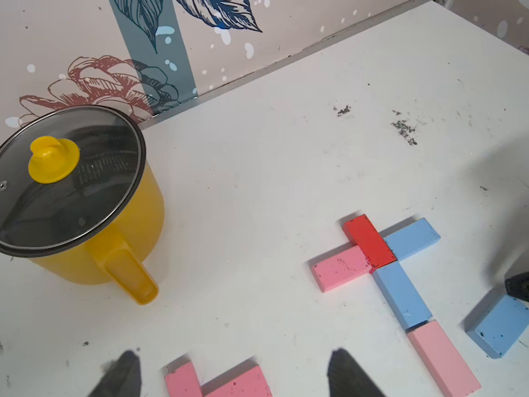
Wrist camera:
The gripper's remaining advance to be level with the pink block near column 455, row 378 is 0.116 m.
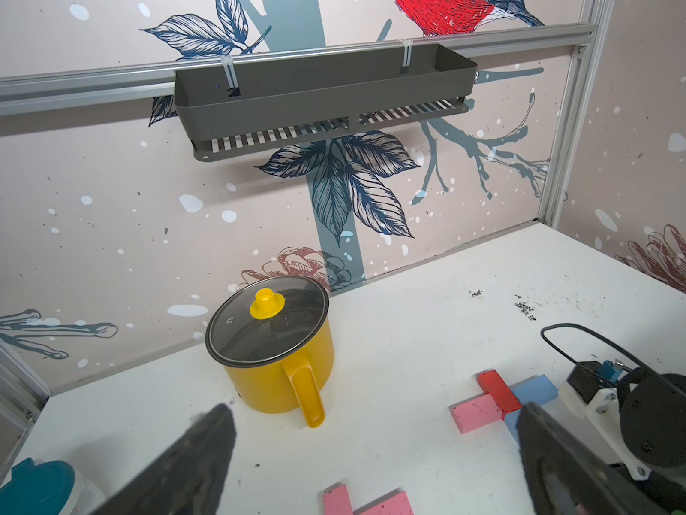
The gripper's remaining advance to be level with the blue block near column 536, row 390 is 0.218 m.
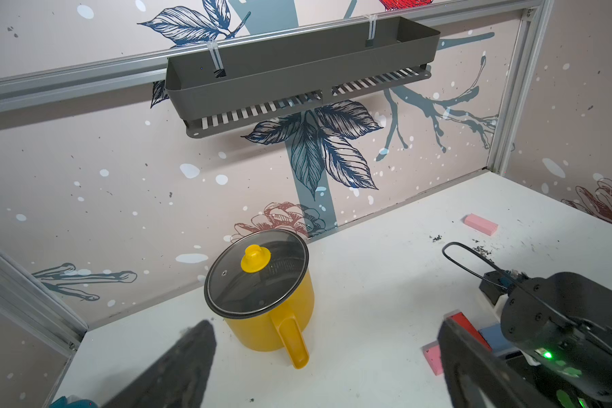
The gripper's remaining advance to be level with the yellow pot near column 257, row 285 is 0.192 m.
